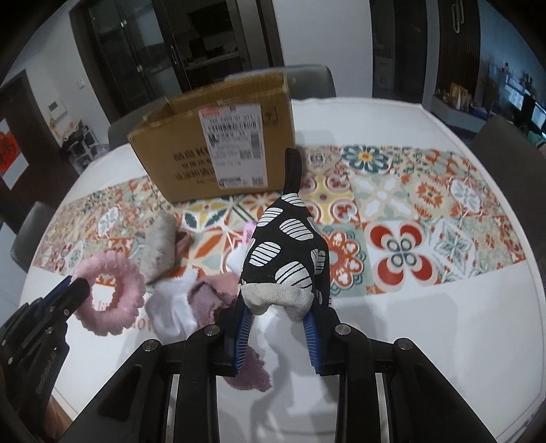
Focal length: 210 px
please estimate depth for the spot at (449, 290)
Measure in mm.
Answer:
Depth: 181 mm.
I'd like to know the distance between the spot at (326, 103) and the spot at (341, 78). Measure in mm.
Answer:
889 mm or so.
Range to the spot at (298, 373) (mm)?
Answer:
The spot at (298, 373) sits about 169 mm away.
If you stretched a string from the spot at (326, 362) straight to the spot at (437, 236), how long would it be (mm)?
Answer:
About 261 mm.
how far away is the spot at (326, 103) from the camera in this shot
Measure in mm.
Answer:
Roughly 507 mm.
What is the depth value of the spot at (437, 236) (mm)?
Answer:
I'd say 224 mm.
